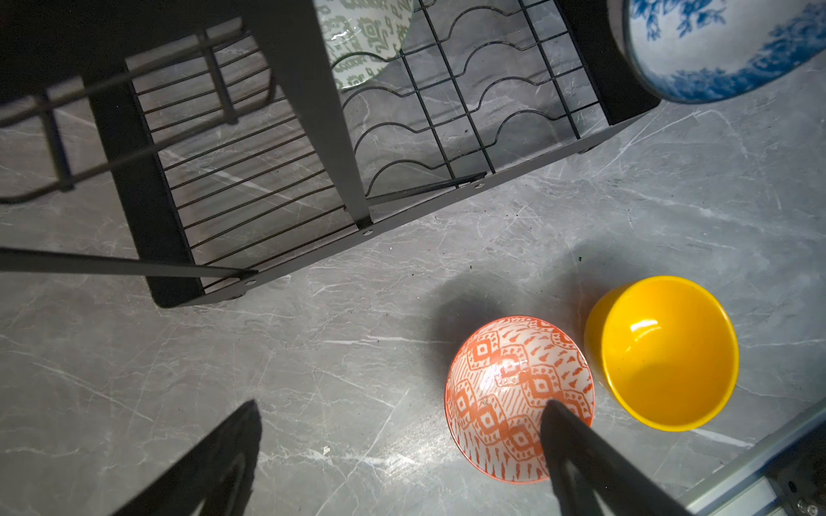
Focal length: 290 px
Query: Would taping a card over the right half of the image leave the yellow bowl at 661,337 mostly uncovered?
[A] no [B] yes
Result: A
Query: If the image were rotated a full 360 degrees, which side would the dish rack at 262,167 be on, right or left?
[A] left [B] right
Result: A
